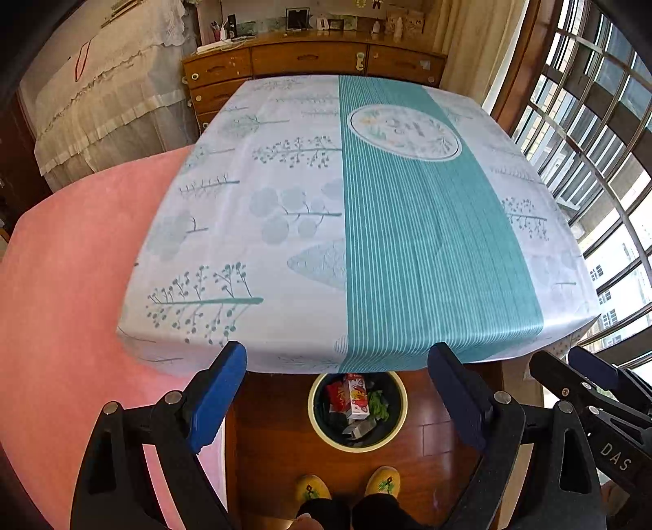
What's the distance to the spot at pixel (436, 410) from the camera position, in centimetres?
78.2 centimetres.
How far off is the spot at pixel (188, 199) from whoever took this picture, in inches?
11.1 inches.
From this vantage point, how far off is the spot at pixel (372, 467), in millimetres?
676 millimetres.
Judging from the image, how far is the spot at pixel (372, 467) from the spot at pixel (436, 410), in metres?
0.310 metres.
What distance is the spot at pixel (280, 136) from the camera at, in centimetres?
35.1 centimetres.
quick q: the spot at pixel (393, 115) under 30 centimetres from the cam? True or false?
False.
